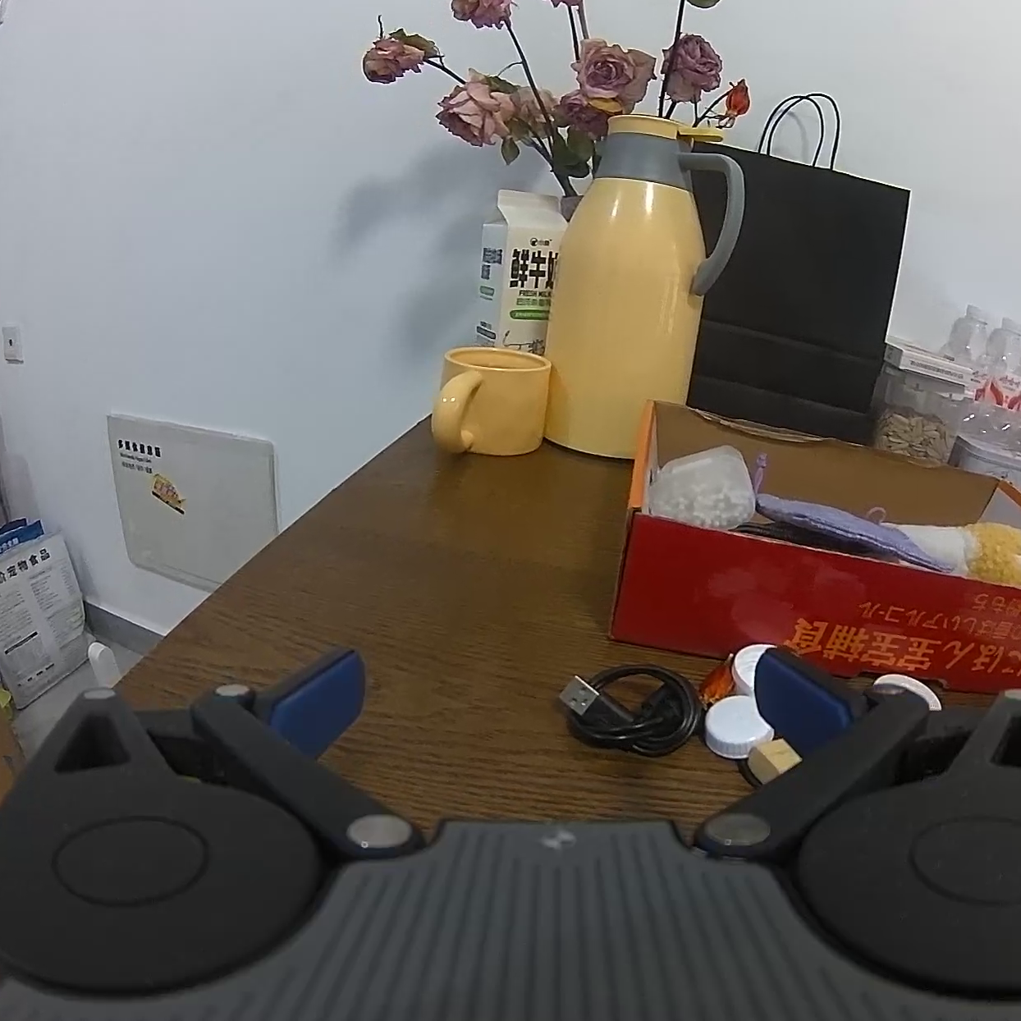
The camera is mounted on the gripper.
In comparison to the purple cloth near [886, 541], how is the yellow thermos jug placed relative to the camera: farther or closer?
Answer:
Farther
In this photo, with respect to the red cardboard box near [709, 592], does the milk carton near [522, 240] appear left or right?
Answer:
Left
Looking at the frame, which way is the purple cloth near [886, 541] from the yellow thermos jug, up or down?
Answer:
Down
